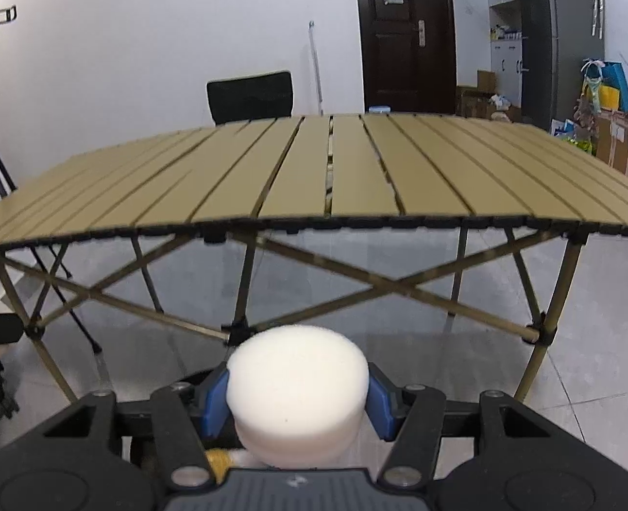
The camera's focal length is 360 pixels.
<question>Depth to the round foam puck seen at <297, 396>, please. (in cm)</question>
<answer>10.1 cm</answer>
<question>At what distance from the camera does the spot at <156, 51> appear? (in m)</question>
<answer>1.643 m</answer>
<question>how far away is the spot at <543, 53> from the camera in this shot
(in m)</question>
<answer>1.972 m</answer>
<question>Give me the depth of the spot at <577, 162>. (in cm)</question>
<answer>42.9 cm</answer>
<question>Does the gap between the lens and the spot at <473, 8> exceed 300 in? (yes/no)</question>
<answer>no</answer>
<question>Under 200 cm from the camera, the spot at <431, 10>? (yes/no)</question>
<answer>no</answer>
